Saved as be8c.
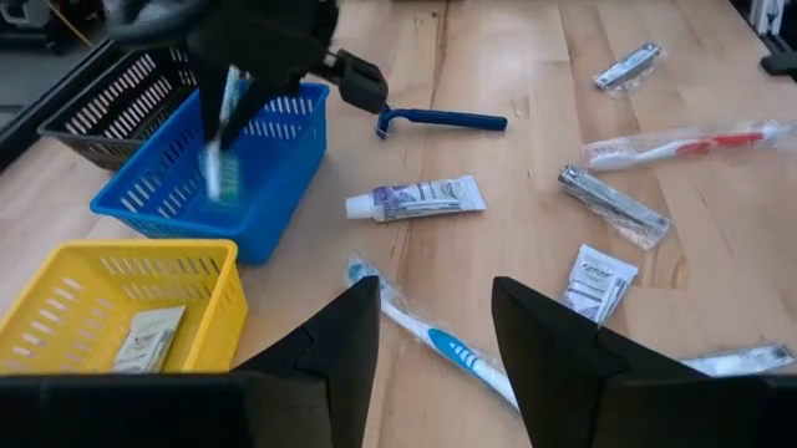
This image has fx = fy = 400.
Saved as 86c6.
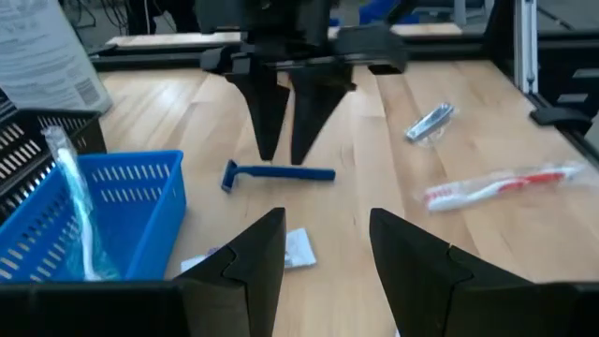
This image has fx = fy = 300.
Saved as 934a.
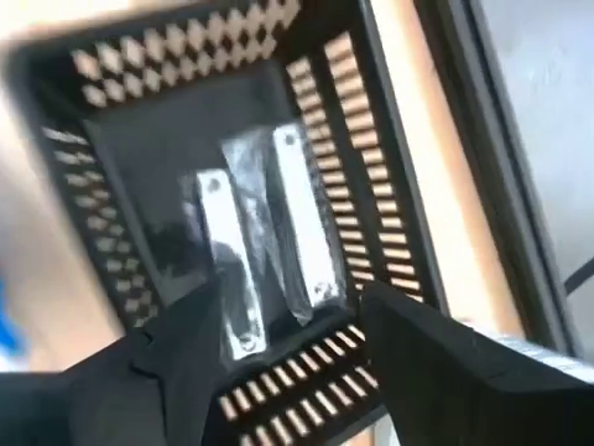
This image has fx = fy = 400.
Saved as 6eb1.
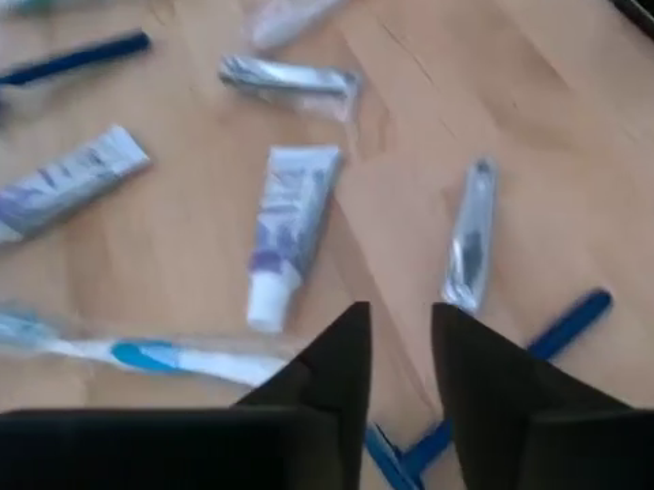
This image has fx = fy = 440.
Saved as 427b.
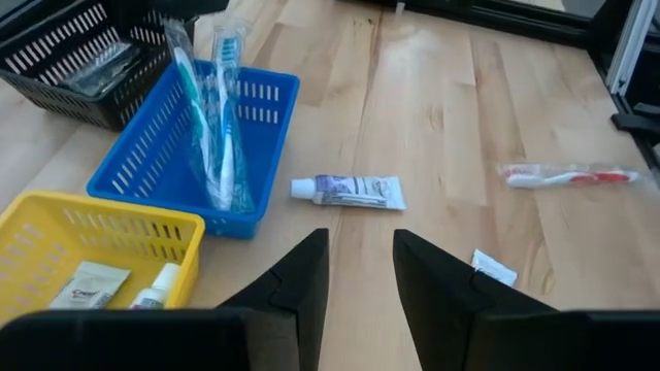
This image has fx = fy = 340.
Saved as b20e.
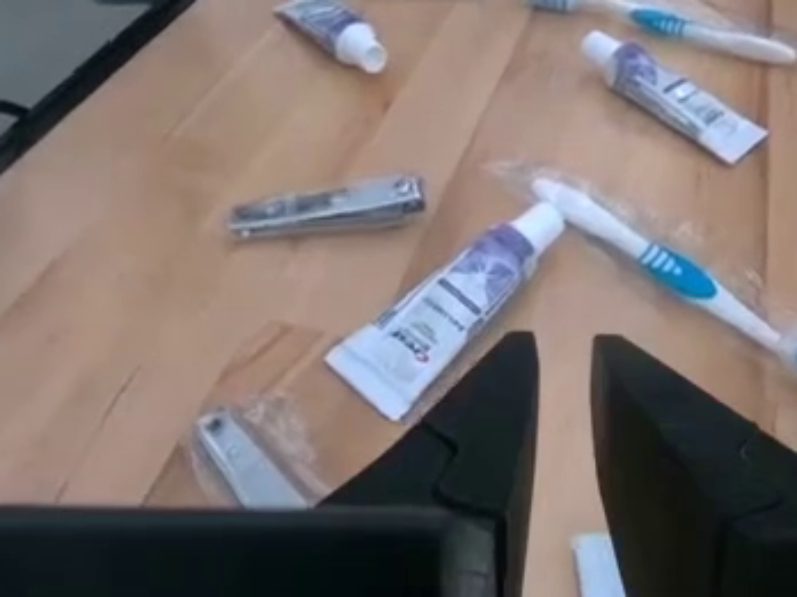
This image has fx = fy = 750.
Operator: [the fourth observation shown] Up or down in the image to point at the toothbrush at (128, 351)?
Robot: Down.
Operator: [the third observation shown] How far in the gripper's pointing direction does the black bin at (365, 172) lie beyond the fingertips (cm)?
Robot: Approx. 6.4 cm.
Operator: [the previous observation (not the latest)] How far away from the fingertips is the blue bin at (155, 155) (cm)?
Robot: Approx. 22.5 cm.
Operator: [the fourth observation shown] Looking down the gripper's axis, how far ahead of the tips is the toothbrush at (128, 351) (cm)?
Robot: Approx. 6.6 cm.
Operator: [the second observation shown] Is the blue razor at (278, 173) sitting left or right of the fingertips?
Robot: Left.
